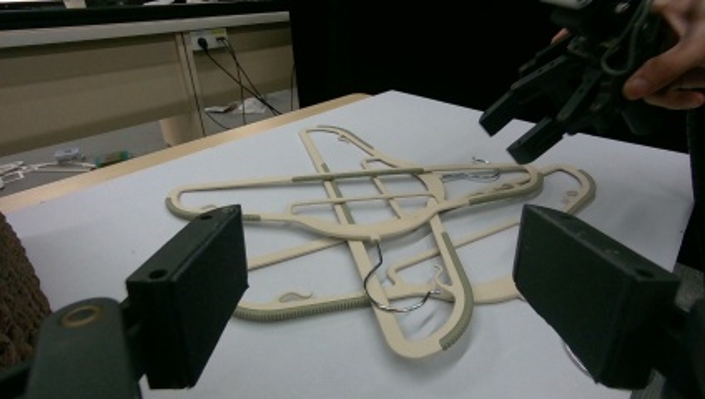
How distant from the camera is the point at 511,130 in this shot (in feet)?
1.794

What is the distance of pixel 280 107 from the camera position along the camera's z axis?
1996 mm

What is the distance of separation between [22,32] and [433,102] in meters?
1.475

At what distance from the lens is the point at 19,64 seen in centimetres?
128.4

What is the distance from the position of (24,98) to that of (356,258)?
5.422ft

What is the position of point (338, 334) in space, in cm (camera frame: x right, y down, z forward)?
(-1.0, 9.0, 23.9)

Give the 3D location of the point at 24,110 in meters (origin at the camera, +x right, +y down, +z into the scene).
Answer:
(-1.232, -0.334, 1.342)

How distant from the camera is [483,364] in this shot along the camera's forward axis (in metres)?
0.221

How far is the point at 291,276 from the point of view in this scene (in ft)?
0.936

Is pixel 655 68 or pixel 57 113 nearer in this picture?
pixel 655 68

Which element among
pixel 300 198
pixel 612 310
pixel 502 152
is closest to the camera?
pixel 612 310

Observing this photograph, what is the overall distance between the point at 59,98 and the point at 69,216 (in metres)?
1.399

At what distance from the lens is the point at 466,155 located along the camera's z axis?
47.5 centimetres

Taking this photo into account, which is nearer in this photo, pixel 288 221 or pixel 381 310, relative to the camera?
pixel 381 310

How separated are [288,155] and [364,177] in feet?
0.384

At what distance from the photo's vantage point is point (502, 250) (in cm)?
31.2

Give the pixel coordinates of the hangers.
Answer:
[391, 216]

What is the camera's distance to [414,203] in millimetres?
378
